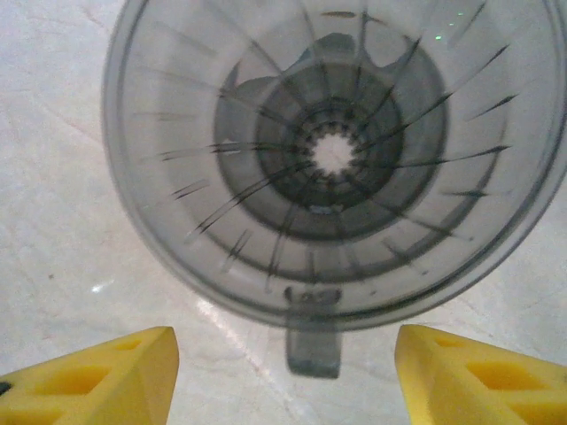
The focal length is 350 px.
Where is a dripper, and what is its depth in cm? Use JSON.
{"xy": [330, 156], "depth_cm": 15.5}
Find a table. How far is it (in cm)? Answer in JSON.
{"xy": [53, 220], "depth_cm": 18.9}
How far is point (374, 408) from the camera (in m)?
0.15
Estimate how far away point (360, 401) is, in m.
0.16
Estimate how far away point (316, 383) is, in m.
0.16
